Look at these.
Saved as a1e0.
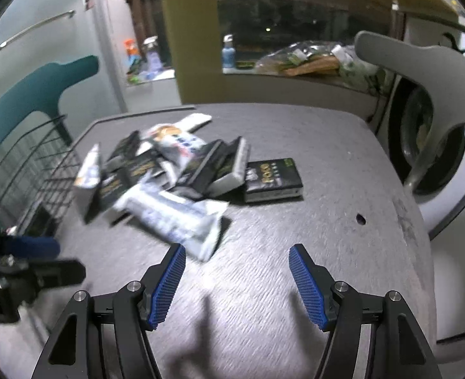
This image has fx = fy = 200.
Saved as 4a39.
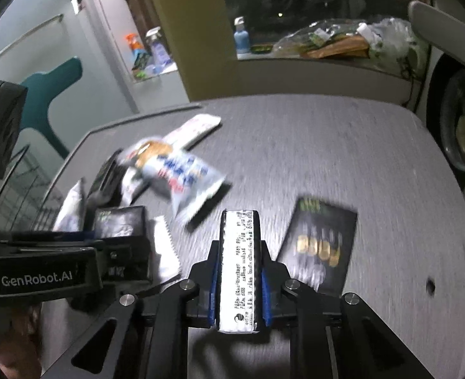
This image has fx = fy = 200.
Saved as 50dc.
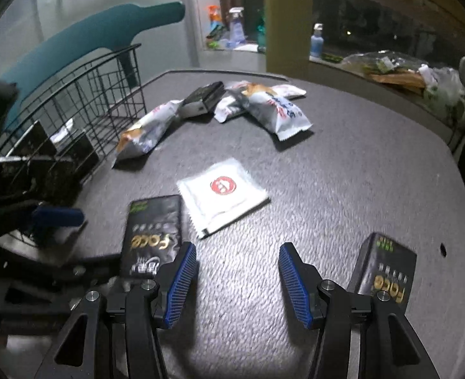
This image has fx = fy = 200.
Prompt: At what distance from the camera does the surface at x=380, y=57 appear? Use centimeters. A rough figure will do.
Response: Seen from the camera, the surface at x=380, y=57 lies at a depth of 57 cm.

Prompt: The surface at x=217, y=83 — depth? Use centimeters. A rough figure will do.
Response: The picture puts the surface at x=217, y=83 at a depth of 27 cm.

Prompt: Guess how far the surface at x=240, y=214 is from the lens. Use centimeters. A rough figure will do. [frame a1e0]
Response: The range from the camera to the surface at x=240, y=214 is 22 cm.

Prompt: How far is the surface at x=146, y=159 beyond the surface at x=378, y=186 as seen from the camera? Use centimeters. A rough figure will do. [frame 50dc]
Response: The surface at x=146, y=159 sits deeper in the scene than the surface at x=378, y=186, by 6 cm.

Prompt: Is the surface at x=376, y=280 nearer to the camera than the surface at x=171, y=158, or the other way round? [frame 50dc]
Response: For the surface at x=171, y=158 versus the surface at x=376, y=280, closer to the camera is the surface at x=376, y=280.

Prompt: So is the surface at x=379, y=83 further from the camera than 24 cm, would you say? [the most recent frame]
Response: yes

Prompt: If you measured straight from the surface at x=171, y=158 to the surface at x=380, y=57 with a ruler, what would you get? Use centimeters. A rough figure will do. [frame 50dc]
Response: The distance separating the surface at x=171, y=158 and the surface at x=380, y=57 is roughly 101 cm.

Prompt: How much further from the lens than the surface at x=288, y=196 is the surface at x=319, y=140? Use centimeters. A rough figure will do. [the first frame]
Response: The additional distance from the camera to the surface at x=319, y=140, beyond the surface at x=288, y=196, is 8 cm.

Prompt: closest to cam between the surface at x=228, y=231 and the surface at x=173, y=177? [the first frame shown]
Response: The surface at x=228, y=231 and the surface at x=173, y=177 differ in depth, and the closer of them is the surface at x=228, y=231.

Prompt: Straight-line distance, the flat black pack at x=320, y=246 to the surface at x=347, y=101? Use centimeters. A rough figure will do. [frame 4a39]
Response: The real-world distance between the flat black pack at x=320, y=246 and the surface at x=347, y=101 is approximately 24 cm.

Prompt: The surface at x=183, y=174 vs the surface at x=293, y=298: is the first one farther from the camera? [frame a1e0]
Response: yes

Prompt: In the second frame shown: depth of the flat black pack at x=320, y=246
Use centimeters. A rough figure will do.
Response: The camera is separated from the flat black pack at x=320, y=246 by 12 cm.

